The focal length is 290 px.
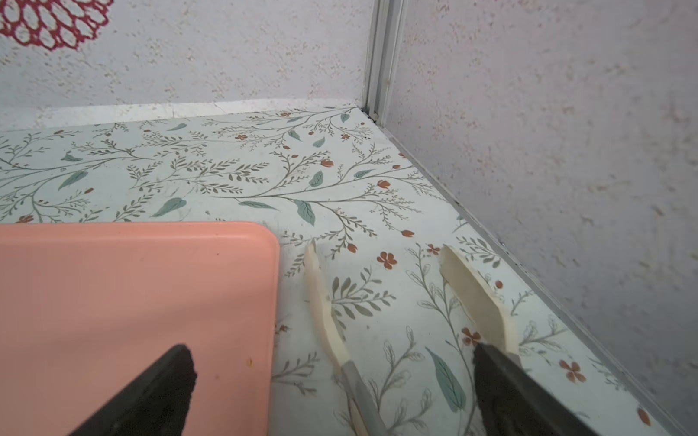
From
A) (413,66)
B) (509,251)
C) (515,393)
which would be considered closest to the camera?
(515,393)

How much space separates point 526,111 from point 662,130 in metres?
0.104

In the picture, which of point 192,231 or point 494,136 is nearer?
point 192,231

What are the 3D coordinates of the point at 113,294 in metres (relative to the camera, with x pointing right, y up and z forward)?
(-0.165, -0.049, 0.199)

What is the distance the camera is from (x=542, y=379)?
7.72 inches

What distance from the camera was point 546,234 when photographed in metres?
0.302

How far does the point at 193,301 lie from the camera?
0.201 metres

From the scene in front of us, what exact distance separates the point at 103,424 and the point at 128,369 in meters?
0.133

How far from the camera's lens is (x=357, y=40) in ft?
1.586

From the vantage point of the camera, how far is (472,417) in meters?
0.177

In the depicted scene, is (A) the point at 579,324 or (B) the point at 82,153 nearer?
(A) the point at 579,324

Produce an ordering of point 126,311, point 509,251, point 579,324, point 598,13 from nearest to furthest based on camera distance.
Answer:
1. point 126,311
2. point 598,13
3. point 579,324
4. point 509,251

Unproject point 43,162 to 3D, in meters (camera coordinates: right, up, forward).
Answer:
(-0.338, 0.058, 0.301)

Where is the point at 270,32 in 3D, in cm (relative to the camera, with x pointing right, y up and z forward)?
(-12.2, 27.1, 42.7)

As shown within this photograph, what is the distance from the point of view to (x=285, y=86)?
484mm

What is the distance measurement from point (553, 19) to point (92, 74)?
0.554 meters

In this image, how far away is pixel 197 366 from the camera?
172 millimetres

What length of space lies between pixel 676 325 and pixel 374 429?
9.51 inches

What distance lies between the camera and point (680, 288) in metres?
0.220

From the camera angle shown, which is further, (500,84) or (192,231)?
(500,84)

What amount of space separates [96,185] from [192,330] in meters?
0.209

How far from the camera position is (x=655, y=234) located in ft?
0.740

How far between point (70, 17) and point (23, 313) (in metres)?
0.361
